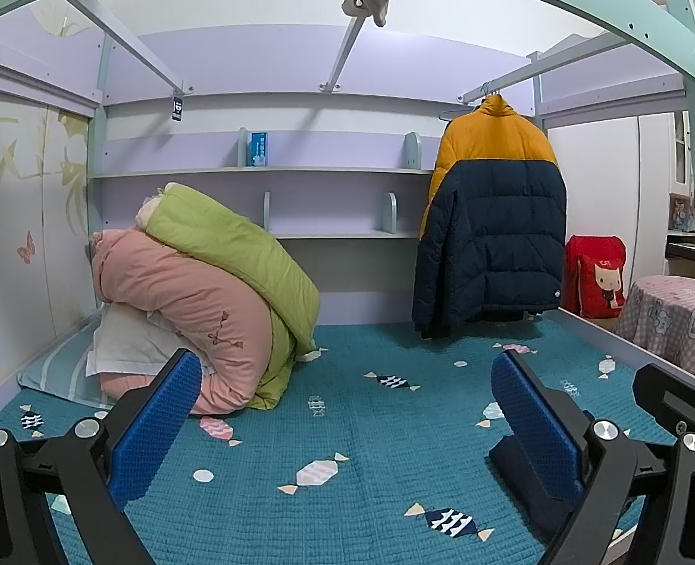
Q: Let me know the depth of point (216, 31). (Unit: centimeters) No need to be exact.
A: 111 centimetres
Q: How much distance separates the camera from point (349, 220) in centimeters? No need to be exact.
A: 139 centimetres
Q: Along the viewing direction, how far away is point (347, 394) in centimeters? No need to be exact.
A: 102 centimetres
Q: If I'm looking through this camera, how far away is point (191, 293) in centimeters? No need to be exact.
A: 84 centimetres
